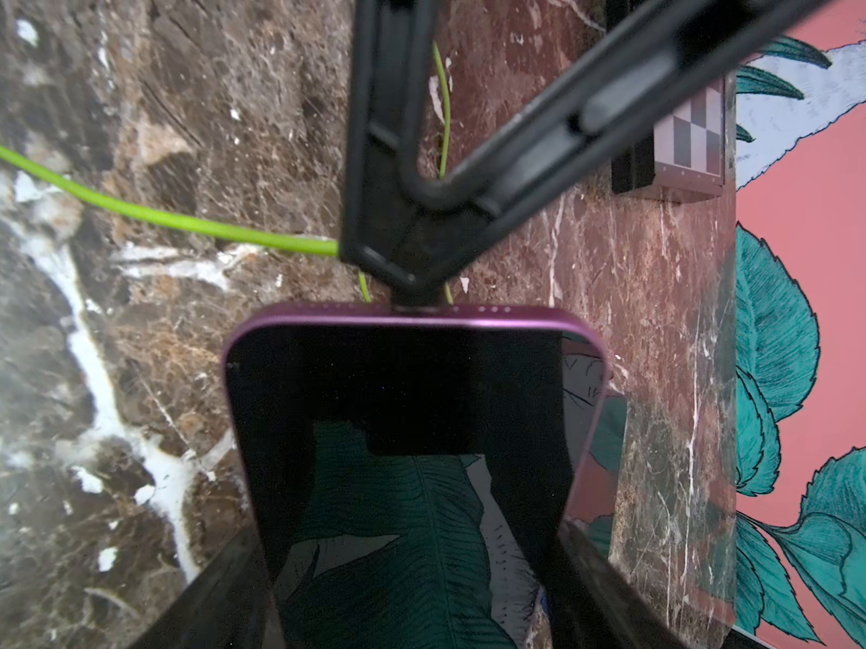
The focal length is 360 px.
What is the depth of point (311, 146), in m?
0.145
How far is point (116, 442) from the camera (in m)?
0.114
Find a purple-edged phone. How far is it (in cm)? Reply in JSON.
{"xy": [380, 553], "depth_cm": 8.6}
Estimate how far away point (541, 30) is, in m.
0.222
